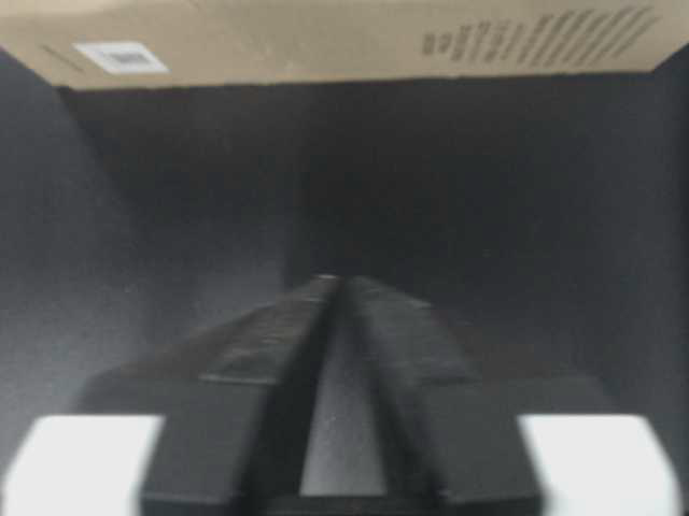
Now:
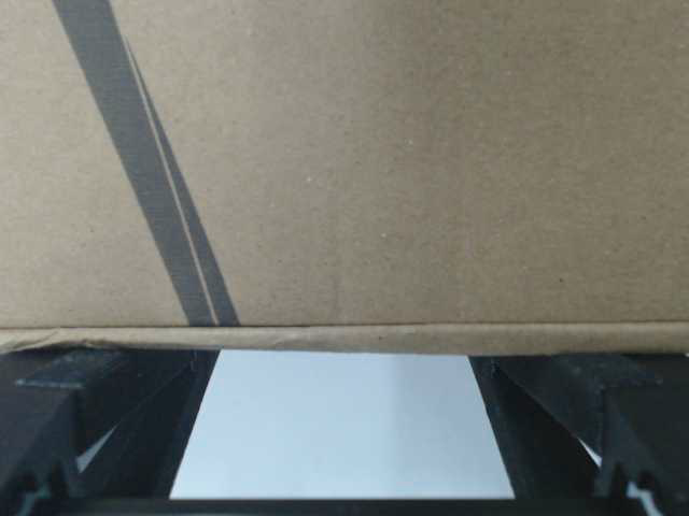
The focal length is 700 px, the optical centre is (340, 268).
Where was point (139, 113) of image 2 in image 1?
out of view
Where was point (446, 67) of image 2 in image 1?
out of view
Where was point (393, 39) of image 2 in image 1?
out of view
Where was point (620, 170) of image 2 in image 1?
out of view
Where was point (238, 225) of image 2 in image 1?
out of view
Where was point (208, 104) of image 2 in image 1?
out of view
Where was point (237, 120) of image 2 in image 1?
out of view
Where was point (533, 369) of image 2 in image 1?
on the gripper
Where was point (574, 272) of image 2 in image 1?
out of view
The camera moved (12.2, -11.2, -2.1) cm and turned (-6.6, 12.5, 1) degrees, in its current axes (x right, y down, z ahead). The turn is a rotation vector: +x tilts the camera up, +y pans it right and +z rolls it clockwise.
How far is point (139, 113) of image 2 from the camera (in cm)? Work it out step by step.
In image 1: out of view, so can't triangulate
Depth by eye ≈ 9.4 cm
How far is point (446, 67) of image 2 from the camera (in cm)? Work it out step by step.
In image 1: out of view, so can't triangulate
Depth by eye ≈ 8.8 cm
